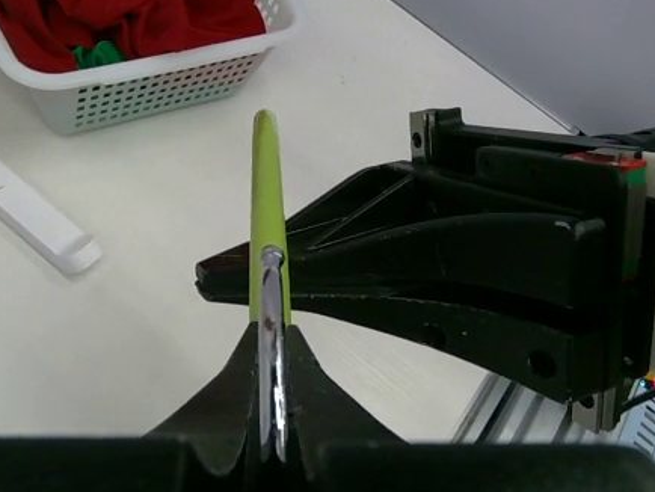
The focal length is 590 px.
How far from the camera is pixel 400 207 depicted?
201mm

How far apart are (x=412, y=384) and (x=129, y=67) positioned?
1.096 ft

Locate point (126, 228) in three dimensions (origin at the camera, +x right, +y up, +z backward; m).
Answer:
(-0.167, 0.014, -0.476)

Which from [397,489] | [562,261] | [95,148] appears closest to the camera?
[397,489]

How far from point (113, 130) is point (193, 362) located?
0.230 meters

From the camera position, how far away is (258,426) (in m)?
0.082

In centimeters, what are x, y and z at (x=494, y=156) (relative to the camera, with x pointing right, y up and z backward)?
(4.7, 2.5, -17.0)

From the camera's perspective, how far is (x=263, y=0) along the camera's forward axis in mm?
551

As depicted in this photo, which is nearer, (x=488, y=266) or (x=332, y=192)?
(x=488, y=266)

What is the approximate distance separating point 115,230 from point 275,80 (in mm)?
248

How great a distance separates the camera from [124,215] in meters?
0.483

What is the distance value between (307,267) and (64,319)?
311 mm

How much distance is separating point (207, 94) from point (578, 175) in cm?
46.1

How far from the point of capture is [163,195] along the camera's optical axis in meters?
0.505

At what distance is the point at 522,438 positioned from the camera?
49.4cm

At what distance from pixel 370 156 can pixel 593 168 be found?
1.543 ft

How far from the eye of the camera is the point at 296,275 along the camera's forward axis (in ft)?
0.597

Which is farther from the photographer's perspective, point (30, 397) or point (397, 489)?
point (30, 397)

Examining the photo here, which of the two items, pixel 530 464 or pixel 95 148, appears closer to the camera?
pixel 530 464

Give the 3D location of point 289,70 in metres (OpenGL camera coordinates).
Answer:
(-0.042, 0.188, -0.634)

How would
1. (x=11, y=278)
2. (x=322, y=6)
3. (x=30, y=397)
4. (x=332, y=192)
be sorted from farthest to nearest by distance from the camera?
(x=322, y=6)
(x=11, y=278)
(x=30, y=397)
(x=332, y=192)

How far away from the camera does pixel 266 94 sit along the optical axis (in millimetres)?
606

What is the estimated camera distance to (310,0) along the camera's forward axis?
0.709 meters
